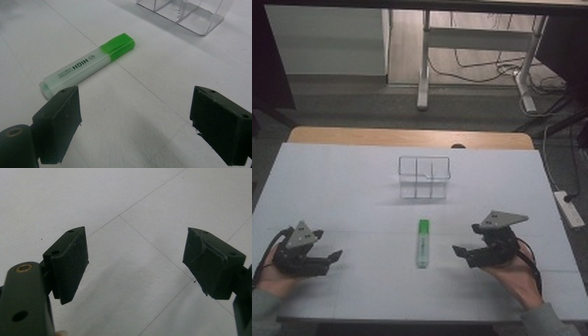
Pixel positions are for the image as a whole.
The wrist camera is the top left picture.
Q: how long the highlighter at x=88, y=64 is (cm)? Number only.
A: 12.1
Q: Quick check: width of the highlighter at x=88, y=64 (cm)? Number only.
A: 2.3
